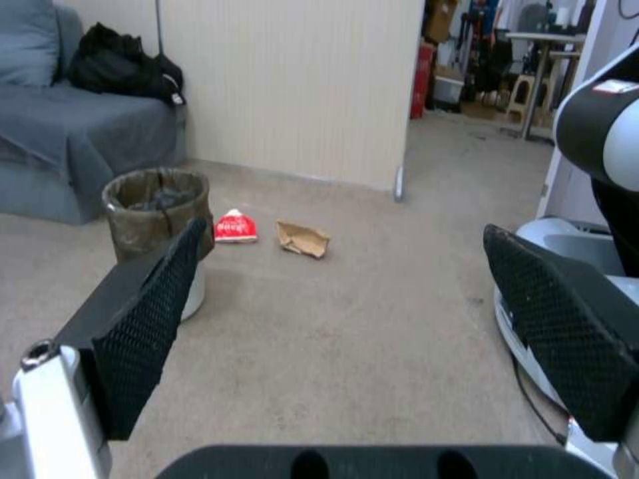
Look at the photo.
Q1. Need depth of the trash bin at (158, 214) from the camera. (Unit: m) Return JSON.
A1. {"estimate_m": 0.715}

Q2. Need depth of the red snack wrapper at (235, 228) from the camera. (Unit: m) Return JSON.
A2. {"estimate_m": 1.193}

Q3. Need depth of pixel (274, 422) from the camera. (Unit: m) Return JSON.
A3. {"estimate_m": 0.658}

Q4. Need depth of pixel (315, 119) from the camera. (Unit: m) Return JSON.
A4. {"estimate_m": 1.707}

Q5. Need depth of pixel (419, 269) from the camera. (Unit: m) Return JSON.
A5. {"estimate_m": 1.160}

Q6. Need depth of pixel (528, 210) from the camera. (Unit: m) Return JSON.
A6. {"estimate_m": 1.721}

